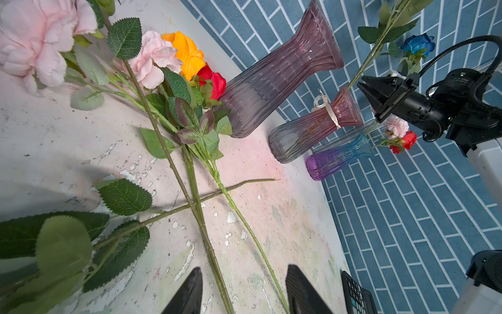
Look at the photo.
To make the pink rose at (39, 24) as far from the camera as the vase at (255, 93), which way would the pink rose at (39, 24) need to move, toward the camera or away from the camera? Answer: away from the camera
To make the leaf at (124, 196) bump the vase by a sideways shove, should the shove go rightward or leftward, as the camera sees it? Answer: rightward
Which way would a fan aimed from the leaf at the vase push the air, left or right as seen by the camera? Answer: right
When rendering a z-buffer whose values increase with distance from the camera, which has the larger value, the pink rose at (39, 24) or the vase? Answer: the vase
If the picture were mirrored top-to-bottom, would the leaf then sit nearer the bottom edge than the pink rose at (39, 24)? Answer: no
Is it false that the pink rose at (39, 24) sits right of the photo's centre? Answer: yes
